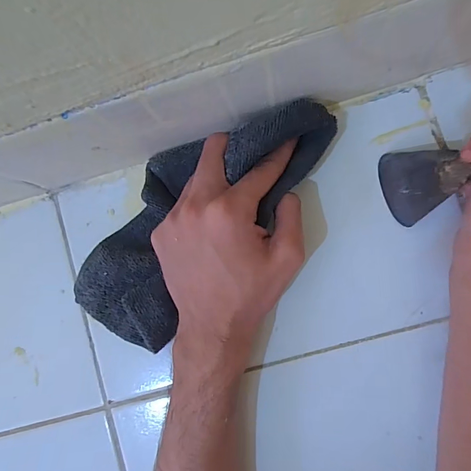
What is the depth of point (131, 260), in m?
0.253
